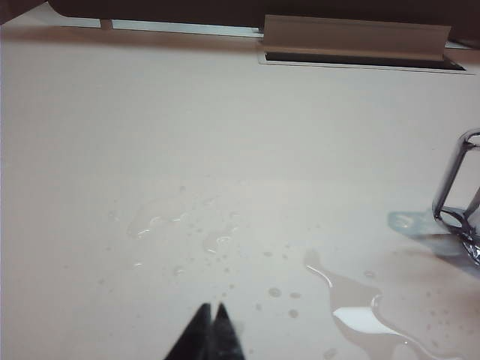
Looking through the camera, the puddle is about 23.0 cm away.
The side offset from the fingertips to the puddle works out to 8.5 cm right.
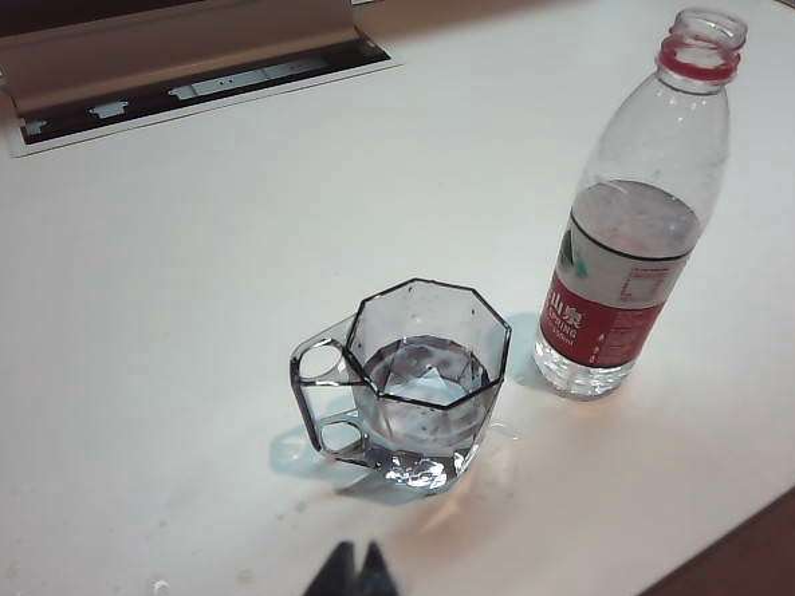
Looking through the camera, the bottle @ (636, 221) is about 29.8 cm away.
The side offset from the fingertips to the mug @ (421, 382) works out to 0.9 cm right.
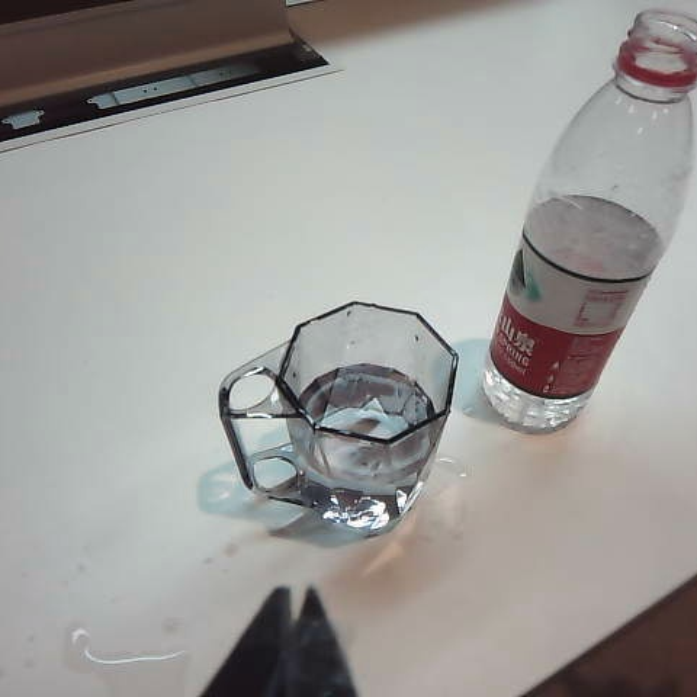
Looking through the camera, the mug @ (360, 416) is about 36.4 cm away.
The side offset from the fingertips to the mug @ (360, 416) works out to 0.8 cm right.
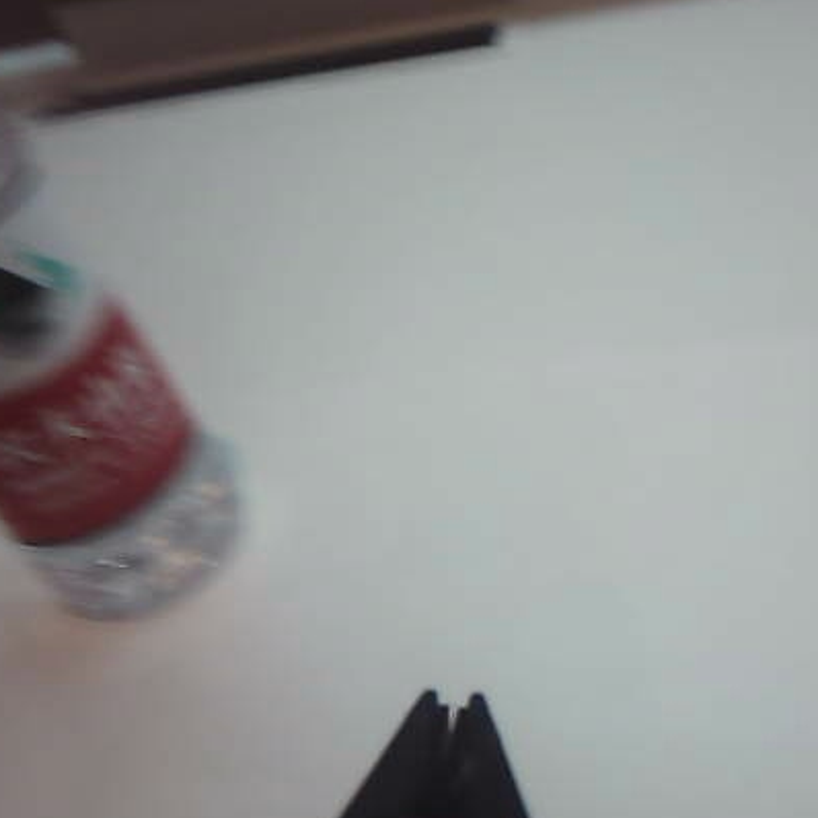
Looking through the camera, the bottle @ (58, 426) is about 24.6 cm away.
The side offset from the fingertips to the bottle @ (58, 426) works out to 12.1 cm left.
